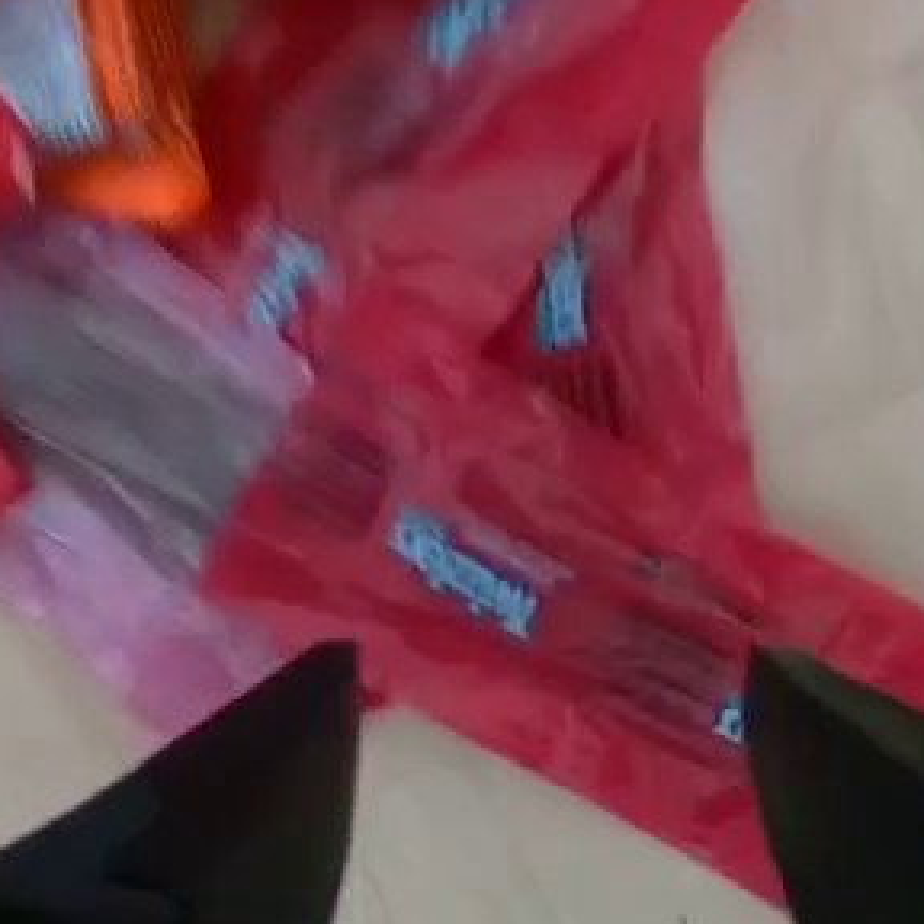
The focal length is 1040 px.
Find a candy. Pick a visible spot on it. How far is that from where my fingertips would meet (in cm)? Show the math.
Where the fingertips would meet: at (563, 677), depth ≈ 10.9 cm
Candy: at (489, 569), depth ≈ 15.8 cm
Ahead = object depth - fingertip depth = 15.8 - 10.9 = 4.9 cm
Right of the fingertips ≈ -0.7 cm
Down from the fingertips ≈ -0.8 cm
Straight-line distance = sqrt(ahead^2 + right^2 + down^2) = sqrt(4.9^2 + (-0.7)^2 + (-0.8)^2) = 5.0 cm
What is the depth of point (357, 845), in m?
0.175
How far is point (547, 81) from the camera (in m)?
0.144
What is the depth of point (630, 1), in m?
0.138
